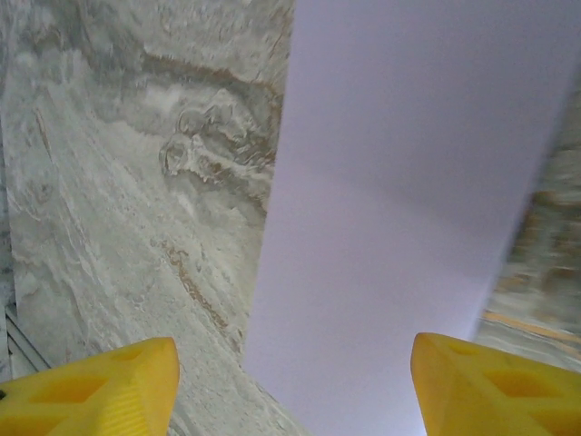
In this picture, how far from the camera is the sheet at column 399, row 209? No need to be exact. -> approximately 13 cm
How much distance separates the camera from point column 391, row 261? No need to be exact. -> approximately 14 cm
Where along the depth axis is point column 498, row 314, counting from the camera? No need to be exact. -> approximately 12 cm
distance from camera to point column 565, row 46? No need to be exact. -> approximately 10 cm
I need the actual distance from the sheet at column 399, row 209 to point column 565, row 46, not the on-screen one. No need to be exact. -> approximately 7 cm
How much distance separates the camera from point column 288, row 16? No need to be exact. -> approximately 15 cm
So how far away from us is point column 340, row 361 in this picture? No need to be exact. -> approximately 16 cm
